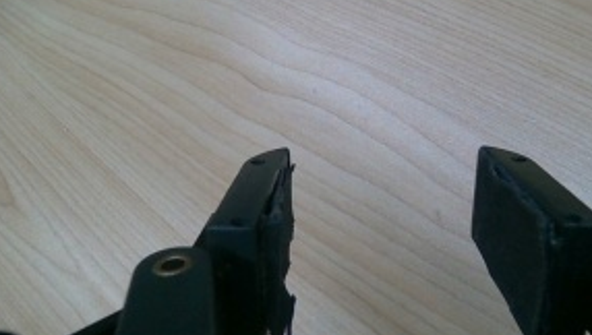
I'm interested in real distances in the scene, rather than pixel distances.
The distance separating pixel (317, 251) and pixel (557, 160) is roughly 98 mm.
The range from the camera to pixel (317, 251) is 172 mm.
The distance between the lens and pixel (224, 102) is 208 mm.
